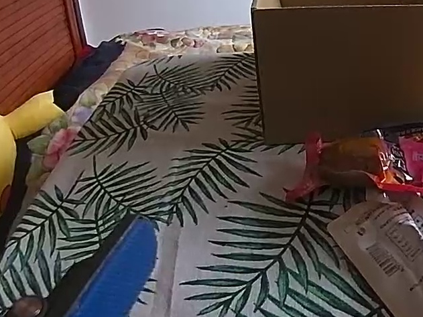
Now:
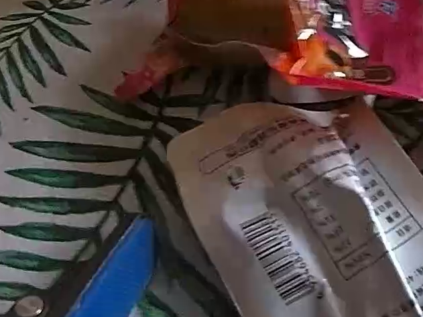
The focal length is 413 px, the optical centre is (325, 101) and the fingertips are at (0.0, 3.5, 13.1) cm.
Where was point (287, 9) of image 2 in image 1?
[377, 157]
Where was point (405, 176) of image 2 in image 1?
out of view
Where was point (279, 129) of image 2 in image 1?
[376, 209]
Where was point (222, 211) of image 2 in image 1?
[357, 244]
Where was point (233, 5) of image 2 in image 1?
[351, 155]
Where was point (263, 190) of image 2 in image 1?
[374, 234]
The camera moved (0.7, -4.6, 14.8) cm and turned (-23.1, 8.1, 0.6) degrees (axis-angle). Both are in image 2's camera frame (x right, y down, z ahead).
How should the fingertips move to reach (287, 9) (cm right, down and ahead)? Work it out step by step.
Same point in image 1: (377, 157)
Lens distortion: small
With the camera's turn undone = (377, 157) rotated by (23.1, -8.1, -0.6) degrees = (318, -13)
Parallax in x = 318 - 287 = 31 px
Pixels from centre = 318 - 325 = -7 px
Depth = (focal length · move right - pixels from centre · move ahead) / parallax = (413 · 0.7 - (-7) · 14.8) / 31 = (289.1 - (-103.6)) / 31 = 392.7 / 31 = 12.7 cm
Right of the camera = (x - centre x) · depth / focal length = (287 - 325) · 12.7 / 413 = -1.2 cm
Down from the camera = (y - centre y) · depth / focal length = (9 - 101) · 12.7 / 413 = -2.8 cm
Offset = (right, down, depth) - fingertips = (-1.2, -2.8, 12.7) - (0.0, 3.5, 13.1) = (-1.2, -6.3, -0.4) cm
Between the fingers? no
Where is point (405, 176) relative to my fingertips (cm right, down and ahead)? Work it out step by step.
Same point in image 1: out of view, so can't triangulate
Depth ≈ 11.2 cm
Right of the camera = (x - centre x) · depth / focal length = (405 - 325) · 11.2 / 413 = 2.2 cm
Down from the camera = (y - centre y) · depth / focal length = (176 - 101) · 11.2 / 413 = 2.0 cm
Offset = (right, down, depth) - fingertips = (2.2, 2.0, 11.2) - (0.0, 3.5, 13.1) = (2.2, -1.5, -1.9) cm
Between the fingers? no
